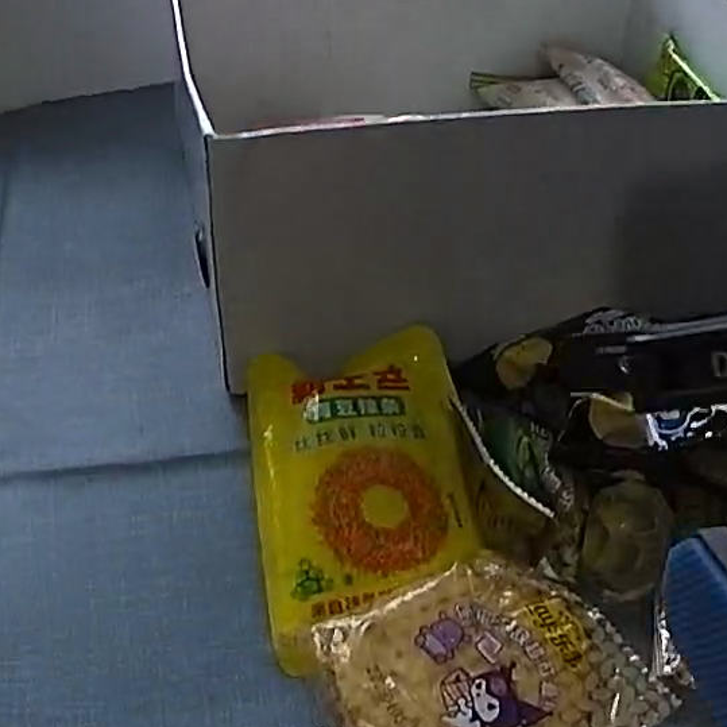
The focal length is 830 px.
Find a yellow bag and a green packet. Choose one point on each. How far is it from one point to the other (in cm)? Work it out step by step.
Yellow bag: at (362, 509), depth: about 27.6 cm
Green packet: at (684, 77), depth: about 41.8 cm
Gap in the image plane: about 26.8 cm
Depth gap = 41.8 - 27.6 = 14.2 cm
Straight-line distance = sqrt(gap in the image plane^2 + depth gap^2) = sqrt(26.8^2 + 14.2^2) = 30.3 cm
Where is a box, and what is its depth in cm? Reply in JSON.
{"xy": [475, 223], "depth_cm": 30.1}
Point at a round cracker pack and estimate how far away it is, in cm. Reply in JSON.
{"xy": [482, 680], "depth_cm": 22.5}
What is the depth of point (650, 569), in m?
0.26
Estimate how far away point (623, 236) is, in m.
0.33
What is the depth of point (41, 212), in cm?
42.8
